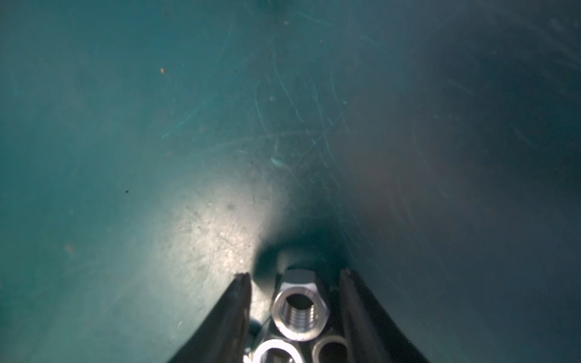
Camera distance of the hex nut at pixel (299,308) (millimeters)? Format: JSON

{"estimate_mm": 100}

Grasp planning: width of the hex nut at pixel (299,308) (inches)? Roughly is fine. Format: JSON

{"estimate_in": 1}

